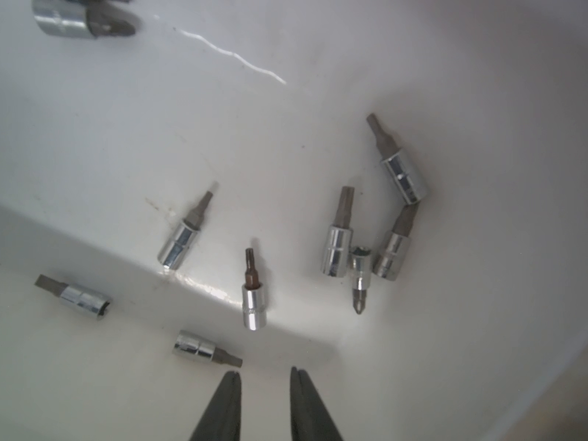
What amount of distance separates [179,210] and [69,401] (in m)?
0.087

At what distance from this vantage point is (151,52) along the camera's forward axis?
9.7 centimetres

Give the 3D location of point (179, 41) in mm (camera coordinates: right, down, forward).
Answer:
(-46, -66, 97)

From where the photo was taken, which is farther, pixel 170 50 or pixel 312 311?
pixel 312 311

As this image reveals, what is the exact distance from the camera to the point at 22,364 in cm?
9.1

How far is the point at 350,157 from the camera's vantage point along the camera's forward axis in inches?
4.48

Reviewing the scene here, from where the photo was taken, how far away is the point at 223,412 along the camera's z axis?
0.067 meters

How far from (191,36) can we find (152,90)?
25 millimetres

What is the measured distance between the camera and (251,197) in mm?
115

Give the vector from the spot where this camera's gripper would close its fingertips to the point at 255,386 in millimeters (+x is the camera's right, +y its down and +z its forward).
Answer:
(-12, 32, 41)

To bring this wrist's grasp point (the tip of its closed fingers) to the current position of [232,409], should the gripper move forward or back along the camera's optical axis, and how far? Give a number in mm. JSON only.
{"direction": "back", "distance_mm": 24}

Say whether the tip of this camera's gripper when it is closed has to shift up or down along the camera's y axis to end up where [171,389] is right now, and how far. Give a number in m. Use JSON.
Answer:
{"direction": "down", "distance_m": 0.025}

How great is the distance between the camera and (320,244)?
12.3cm

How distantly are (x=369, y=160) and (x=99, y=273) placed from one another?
0.143 meters

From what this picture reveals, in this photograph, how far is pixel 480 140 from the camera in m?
0.117

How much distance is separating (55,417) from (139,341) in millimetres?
41

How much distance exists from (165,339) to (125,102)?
0.366ft

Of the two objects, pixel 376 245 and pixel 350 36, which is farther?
pixel 376 245

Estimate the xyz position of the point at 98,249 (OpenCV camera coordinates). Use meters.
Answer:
(-0.099, 0.014, 0.114)

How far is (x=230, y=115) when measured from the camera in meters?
0.105

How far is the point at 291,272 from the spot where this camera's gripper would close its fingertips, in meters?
0.045

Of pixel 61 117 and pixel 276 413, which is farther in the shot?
pixel 276 413

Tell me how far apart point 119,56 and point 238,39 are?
0.049m

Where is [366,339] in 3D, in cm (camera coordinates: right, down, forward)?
(3.7, 5.9, 13.3)

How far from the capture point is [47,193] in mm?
106
